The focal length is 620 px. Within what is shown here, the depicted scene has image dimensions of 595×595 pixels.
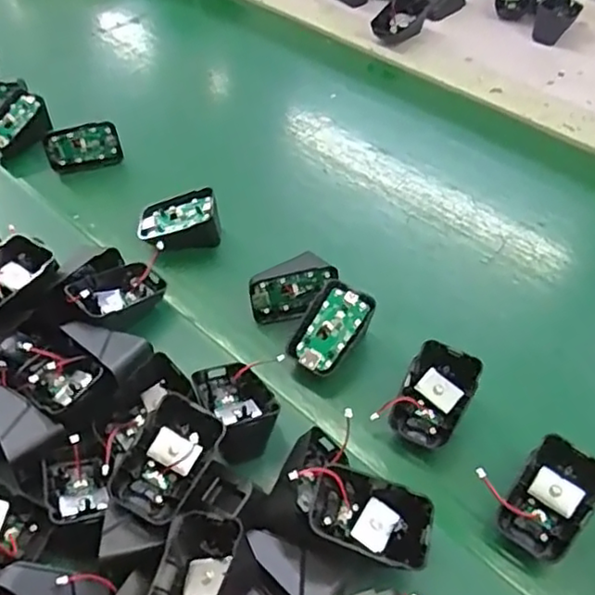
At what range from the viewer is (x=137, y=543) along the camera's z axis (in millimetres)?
359

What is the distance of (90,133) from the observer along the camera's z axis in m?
0.61

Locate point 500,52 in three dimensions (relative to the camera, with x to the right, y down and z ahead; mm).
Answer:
(240, -291, 741)

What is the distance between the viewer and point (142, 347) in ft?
1.44

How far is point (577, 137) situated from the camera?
0.63 metres

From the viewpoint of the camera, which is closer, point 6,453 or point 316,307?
point 6,453

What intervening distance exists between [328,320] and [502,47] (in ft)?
1.58

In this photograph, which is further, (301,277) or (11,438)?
(301,277)

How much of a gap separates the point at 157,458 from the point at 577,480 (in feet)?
0.84

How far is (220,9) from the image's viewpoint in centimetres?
90.0

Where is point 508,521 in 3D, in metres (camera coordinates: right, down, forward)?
(0.130, 0.138, 0.385)

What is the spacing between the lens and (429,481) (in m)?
0.42

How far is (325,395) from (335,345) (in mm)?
42

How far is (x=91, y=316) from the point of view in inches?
17.82

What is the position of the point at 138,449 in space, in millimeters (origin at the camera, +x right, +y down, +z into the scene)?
(-95, 90, 372)

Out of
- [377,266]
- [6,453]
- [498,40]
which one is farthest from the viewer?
[498,40]

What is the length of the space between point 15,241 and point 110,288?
80mm

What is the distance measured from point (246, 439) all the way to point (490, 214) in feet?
1.03

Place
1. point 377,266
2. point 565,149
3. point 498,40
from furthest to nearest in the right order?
point 498,40, point 565,149, point 377,266

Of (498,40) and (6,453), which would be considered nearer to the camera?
(6,453)

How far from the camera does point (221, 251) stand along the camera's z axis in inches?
21.89

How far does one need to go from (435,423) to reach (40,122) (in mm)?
487

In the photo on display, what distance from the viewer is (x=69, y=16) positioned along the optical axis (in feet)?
3.83
